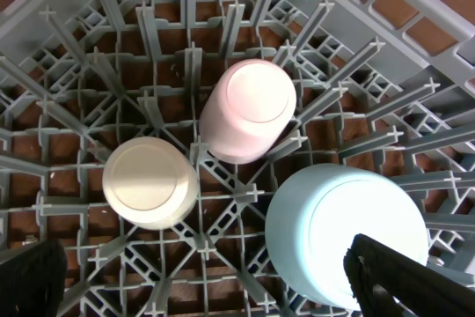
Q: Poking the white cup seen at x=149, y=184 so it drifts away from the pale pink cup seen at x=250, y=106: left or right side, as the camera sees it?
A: Right
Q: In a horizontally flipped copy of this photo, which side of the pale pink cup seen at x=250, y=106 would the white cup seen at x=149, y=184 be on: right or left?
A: Right
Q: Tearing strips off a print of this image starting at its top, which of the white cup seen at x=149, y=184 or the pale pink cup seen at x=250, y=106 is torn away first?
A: The pale pink cup
